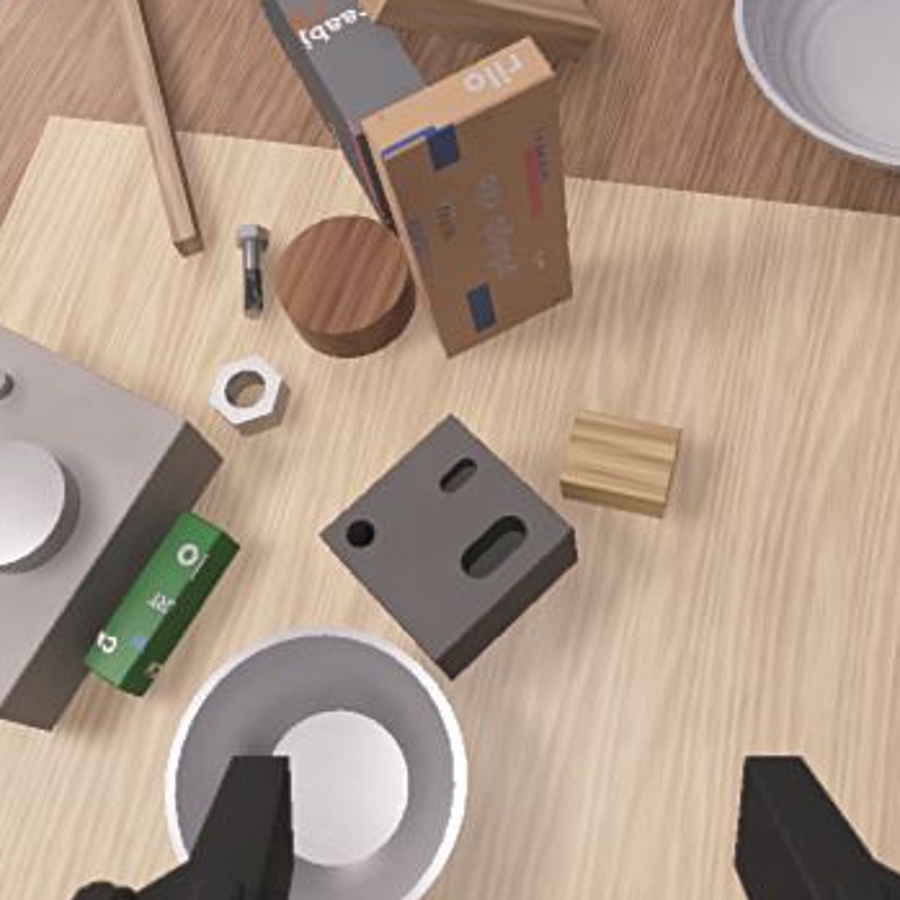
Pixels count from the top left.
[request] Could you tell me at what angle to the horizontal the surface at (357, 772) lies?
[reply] 0 degrees
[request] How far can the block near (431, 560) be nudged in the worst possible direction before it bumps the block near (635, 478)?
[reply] 0.5 inches
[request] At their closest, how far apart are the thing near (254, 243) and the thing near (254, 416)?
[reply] 0.9 inches
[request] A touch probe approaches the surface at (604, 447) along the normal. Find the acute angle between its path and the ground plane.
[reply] 90 degrees
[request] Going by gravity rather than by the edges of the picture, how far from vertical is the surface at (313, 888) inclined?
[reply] 45 degrees
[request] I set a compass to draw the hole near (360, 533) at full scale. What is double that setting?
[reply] 0.4 inches
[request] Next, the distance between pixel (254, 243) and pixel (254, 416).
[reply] 3.1 inches
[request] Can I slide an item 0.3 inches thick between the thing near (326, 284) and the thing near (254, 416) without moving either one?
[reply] yes
